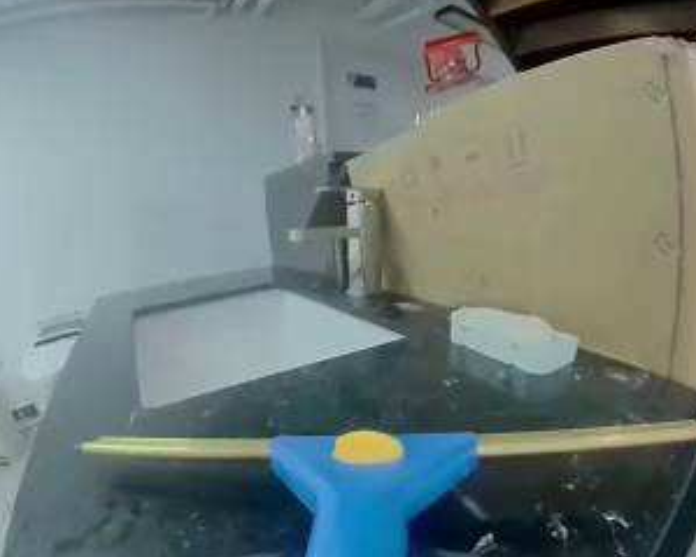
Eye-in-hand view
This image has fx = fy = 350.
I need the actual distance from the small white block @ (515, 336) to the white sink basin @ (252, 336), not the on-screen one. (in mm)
315 mm
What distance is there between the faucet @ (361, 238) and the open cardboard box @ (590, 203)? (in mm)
346 mm
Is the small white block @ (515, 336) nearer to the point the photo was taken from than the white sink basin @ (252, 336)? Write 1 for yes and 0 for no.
1
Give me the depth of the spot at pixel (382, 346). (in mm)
374 mm
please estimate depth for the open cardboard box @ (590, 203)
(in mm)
296 mm
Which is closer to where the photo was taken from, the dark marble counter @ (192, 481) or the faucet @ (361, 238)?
the dark marble counter
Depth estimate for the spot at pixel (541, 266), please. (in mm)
358 mm
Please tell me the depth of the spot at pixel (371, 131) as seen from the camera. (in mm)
3132 mm
